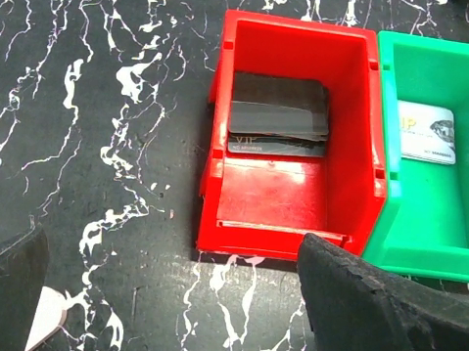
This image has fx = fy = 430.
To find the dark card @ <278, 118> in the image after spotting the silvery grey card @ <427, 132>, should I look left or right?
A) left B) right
A
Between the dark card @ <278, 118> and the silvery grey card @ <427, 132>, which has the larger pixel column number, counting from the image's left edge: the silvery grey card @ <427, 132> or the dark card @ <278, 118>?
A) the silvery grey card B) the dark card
A
